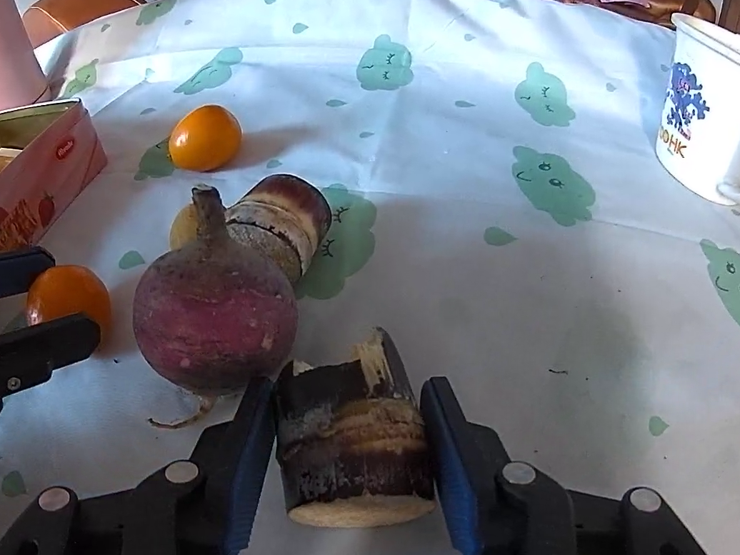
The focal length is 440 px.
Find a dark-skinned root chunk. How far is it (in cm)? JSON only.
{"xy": [354, 462], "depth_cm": 8.7}
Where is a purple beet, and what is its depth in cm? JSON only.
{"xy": [216, 307], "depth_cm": 11.4}
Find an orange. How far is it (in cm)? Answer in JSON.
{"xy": [207, 136], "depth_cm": 21.5}
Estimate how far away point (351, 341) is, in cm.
15.1
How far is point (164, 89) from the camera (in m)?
0.329
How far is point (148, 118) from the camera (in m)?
0.291
